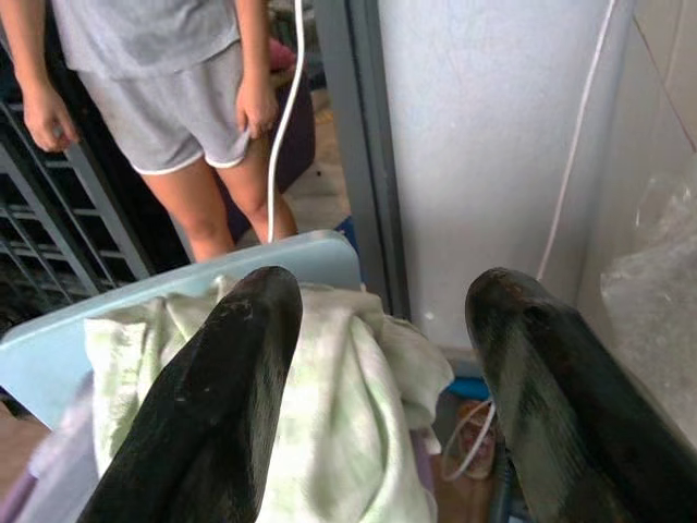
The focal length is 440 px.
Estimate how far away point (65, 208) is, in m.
1.154
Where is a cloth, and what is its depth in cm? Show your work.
Pixel: (124, 38)
Edges: (61, 39), (237, 39)
Size in pixels = 237 - 61 = 176 px
Real size: about 30.9 cm
Depth = focal length * real size / size in pixels = 440 * 30.9 / 176 = 77.2 cm
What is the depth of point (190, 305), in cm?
30.0
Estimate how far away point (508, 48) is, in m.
0.639
